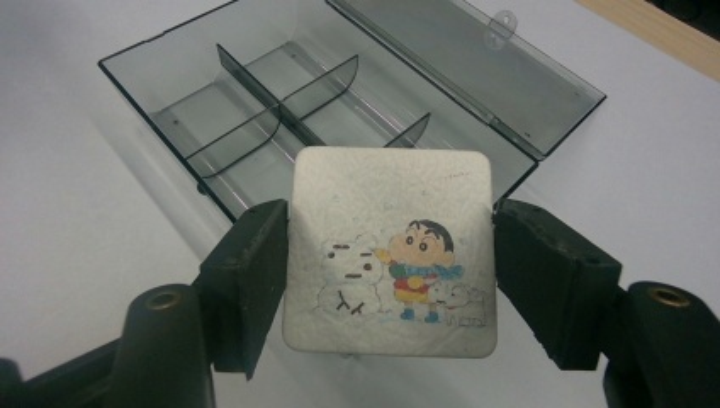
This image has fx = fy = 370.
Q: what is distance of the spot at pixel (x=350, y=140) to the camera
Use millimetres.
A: 223 mm.
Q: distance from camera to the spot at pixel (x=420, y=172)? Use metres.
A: 0.100 m.
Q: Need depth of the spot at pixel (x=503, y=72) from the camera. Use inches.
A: 10.2 in.
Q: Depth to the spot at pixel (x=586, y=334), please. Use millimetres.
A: 69 mm.
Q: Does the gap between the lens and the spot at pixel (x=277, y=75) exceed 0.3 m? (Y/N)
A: N.
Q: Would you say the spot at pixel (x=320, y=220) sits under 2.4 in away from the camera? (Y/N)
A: N.
